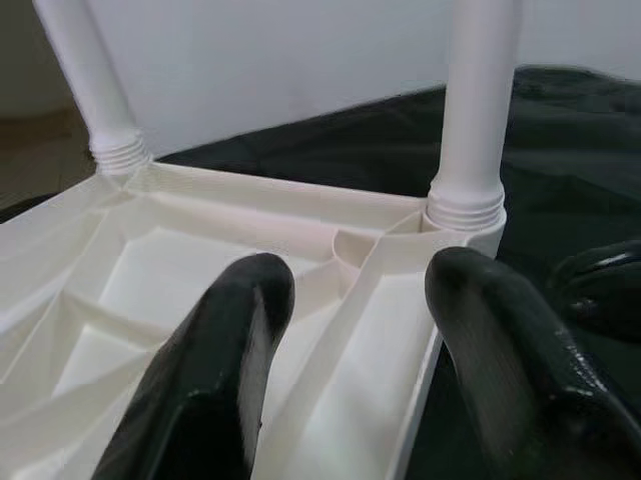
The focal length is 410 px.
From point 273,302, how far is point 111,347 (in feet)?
0.607

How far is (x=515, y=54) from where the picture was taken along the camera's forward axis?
19.5cm

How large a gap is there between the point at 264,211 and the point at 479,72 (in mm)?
162

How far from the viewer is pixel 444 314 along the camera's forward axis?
0.092 metres

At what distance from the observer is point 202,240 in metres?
0.304

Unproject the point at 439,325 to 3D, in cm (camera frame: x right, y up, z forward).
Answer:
(2.7, -2.0, 9.6)

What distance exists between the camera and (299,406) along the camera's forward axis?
7.05 inches

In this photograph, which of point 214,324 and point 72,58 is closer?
point 214,324

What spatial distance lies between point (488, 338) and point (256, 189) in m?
0.237

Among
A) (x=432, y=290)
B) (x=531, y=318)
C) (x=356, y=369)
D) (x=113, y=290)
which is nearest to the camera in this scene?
(x=531, y=318)

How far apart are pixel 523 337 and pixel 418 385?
0.402ft

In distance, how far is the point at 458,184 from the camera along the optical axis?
0.224m

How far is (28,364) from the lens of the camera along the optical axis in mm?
207

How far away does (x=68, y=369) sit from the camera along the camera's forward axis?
22.0cm

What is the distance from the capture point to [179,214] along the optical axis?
316 millimetres

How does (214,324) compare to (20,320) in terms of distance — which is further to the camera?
(20,320)

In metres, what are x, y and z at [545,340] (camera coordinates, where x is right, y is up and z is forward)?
(0.034, -0.016, 0.062)

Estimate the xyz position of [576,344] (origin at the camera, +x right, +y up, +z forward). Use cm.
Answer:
(3.9, -1.6, 6.2)

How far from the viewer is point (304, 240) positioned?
0.271 meters

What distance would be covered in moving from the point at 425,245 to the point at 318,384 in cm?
9.9

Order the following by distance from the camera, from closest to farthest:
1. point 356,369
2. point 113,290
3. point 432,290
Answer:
point 432,290 < point 356,369 < point 113,290

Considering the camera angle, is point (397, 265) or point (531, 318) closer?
point (531, 318)

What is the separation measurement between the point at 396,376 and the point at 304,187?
0.137 metres
